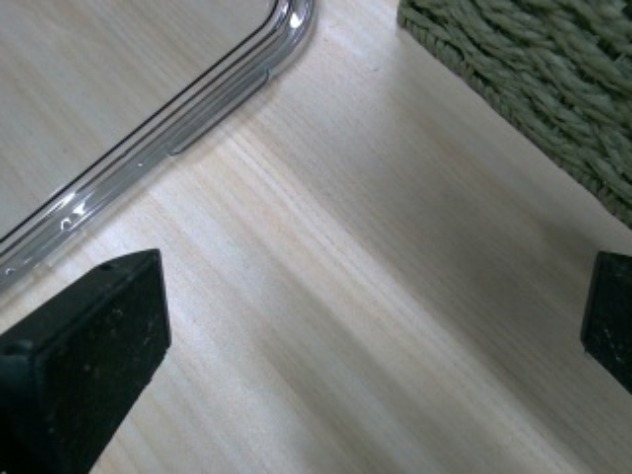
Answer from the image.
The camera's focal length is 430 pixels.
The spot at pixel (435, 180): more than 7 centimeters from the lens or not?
yes
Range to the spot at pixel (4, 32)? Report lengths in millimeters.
Approximately 162 millimeters.
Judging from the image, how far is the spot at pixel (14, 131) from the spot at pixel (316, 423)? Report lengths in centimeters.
Best guess: 14.2 centimeters.
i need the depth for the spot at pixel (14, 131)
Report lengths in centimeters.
Approximately 15.4 centimeters.
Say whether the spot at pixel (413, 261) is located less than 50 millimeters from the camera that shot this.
no
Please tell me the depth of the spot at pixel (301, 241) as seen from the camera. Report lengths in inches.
5.3 inches from the camera.
